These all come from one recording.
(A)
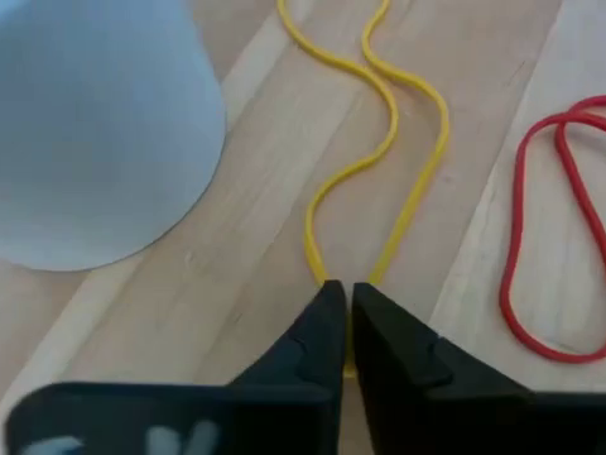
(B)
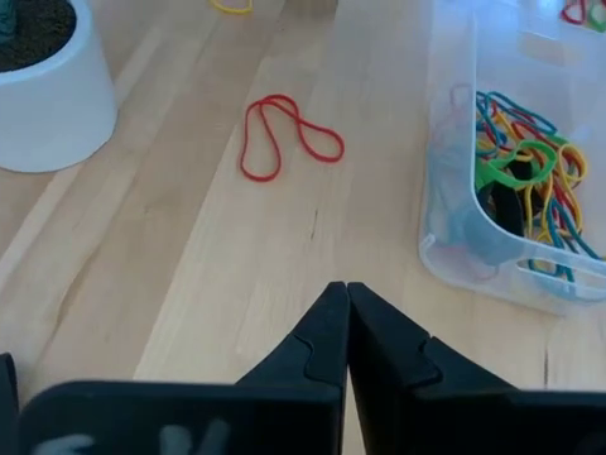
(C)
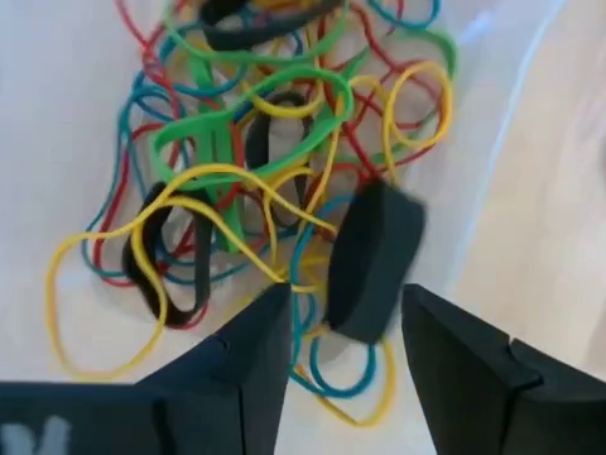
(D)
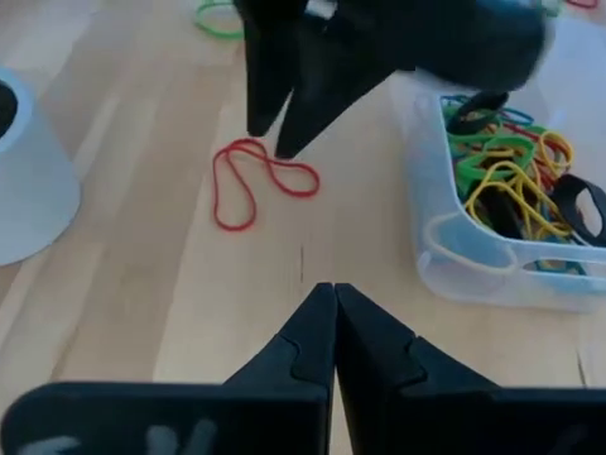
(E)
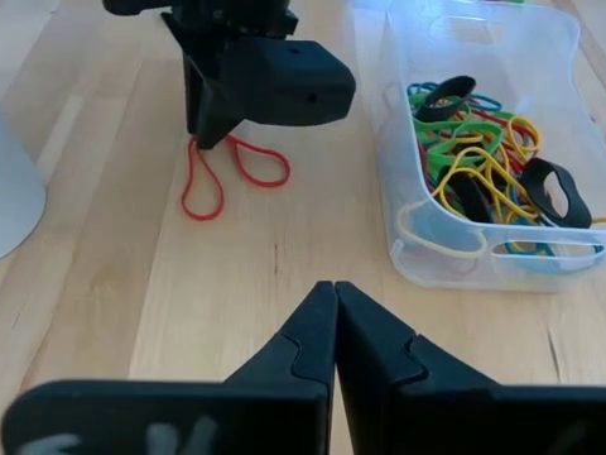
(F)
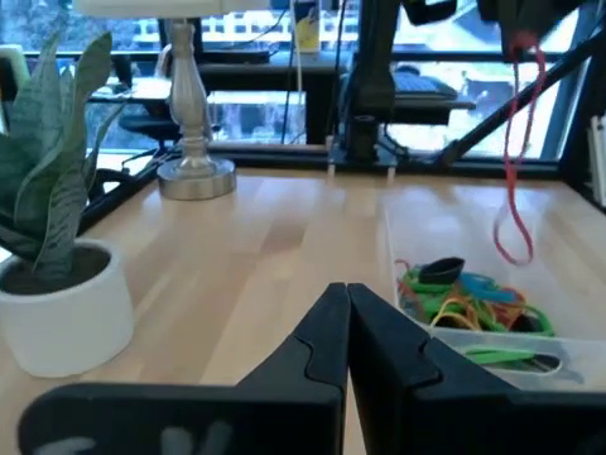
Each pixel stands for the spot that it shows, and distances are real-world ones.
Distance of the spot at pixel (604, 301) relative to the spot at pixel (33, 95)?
53.4 centimeters
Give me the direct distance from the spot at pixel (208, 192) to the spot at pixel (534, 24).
49.3 centimeters
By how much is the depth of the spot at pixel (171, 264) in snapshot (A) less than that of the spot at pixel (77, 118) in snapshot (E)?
18.8 centimeters
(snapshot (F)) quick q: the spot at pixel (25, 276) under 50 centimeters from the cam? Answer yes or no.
yes
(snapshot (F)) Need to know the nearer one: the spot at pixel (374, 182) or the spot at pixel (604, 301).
the spot at pixel (604, 301)
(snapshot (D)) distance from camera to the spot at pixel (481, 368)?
22.8 centimeters
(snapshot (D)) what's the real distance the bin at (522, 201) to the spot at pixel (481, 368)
10.3 centimeters
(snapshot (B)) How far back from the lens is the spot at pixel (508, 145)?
32.7 centimeters
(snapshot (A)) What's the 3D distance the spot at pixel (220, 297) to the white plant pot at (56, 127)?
5.9 centimeters
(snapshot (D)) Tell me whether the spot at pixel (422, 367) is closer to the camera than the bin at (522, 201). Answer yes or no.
yes
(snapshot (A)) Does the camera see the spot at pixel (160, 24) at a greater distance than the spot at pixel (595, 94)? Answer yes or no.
no
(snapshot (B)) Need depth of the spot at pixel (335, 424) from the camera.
3.9 centimeters
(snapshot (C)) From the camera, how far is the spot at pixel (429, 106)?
16.8 centimeters
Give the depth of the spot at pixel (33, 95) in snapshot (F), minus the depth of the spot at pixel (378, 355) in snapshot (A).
21.2 centimeters
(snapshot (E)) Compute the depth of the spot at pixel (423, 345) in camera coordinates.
7.1 centimeters
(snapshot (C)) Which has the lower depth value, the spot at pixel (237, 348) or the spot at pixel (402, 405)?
the spot at pixel (237, 348)
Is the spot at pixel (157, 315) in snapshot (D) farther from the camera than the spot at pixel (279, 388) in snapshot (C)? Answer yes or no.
yes
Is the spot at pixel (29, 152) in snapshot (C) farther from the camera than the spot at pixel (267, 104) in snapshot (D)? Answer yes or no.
no
